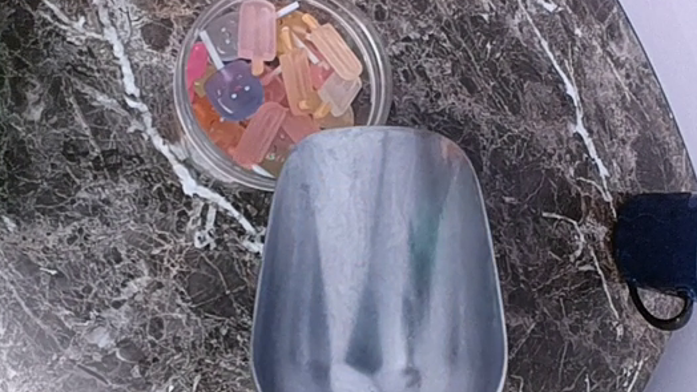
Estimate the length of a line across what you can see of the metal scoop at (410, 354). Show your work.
True span ≈ 5.6 cm
Endpoints: (252, 354), (506, 354)
Span in the image = 506 − 252 = 254 px
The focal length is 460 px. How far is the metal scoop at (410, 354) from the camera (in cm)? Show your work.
Depth = focal length × true span / span in the image = 460 × 5.6 / 254 = 10.1 cm
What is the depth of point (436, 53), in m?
0.25
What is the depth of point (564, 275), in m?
0.32
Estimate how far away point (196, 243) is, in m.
0.20
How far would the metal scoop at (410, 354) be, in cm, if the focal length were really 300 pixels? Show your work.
Depth = focal length × true span / span in the image = 300 × 5.6 / 254 = 6.6 cm
